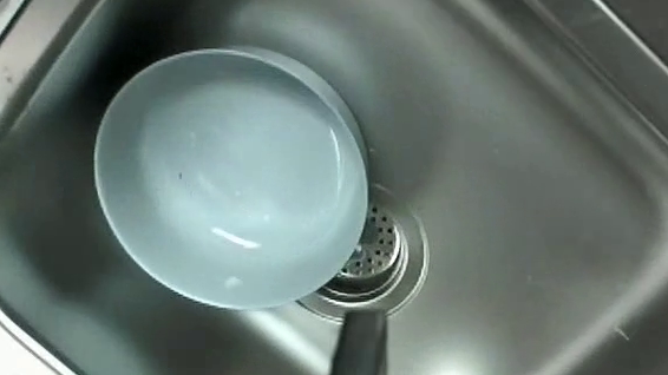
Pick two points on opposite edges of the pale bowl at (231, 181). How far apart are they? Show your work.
Actual size ≈ 17.7 cm
Edge pixels: (98, 198), (366, 160)
Size in pixels = √((366 − 98)² + (198 − 160)²) = 271 px
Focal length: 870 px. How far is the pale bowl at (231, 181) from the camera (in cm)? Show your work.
Depth = focal length × actual size ÷ size in pixels = 870 × 17.7 ÷ 271 = 56.8 cm
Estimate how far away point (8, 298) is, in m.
0.53
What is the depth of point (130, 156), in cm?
58.6
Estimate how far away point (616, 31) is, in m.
0.42
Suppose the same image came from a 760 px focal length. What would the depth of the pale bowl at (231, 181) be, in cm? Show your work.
Depth = focal length × actual size ÷ size in pixels = 760 × 17.7 ÷ 271 = 49.6 cm
